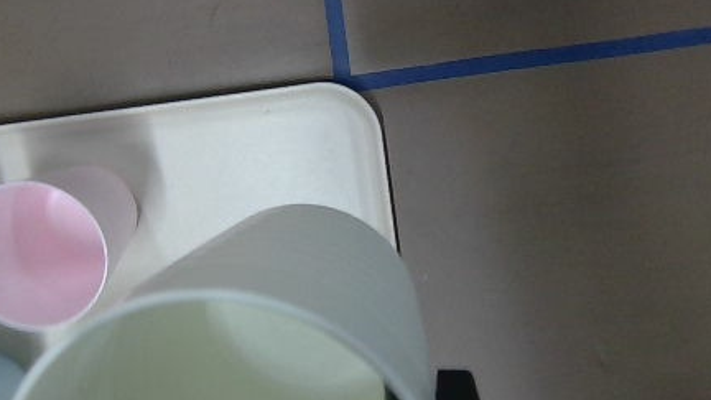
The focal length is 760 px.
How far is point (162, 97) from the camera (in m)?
0.454
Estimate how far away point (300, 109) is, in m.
0.453
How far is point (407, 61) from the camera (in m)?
0.451
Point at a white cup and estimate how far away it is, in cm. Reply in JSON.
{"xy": [247, 364], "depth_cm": 20.3}
